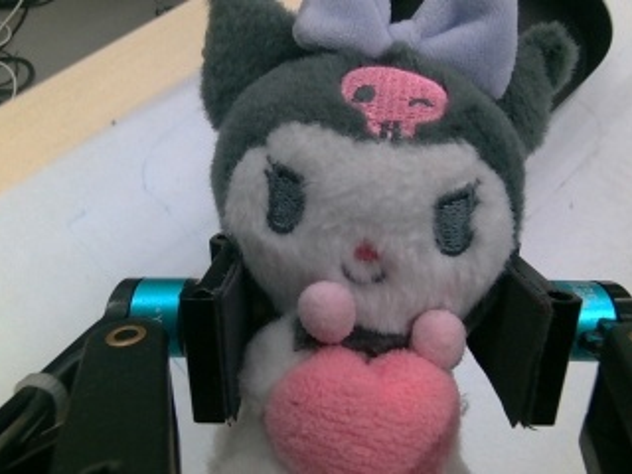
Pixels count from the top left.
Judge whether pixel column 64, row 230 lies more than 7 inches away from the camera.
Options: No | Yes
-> Yes
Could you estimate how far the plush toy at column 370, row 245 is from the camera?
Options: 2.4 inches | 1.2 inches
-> 2.4 inches
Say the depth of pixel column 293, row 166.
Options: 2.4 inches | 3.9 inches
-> 2.4 inches
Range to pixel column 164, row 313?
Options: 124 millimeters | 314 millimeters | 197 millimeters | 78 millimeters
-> 78 millimeters
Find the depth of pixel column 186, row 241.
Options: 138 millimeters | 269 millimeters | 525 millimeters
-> 269 millimeters
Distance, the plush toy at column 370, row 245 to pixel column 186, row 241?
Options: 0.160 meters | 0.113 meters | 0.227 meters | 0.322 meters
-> 0.227 meters
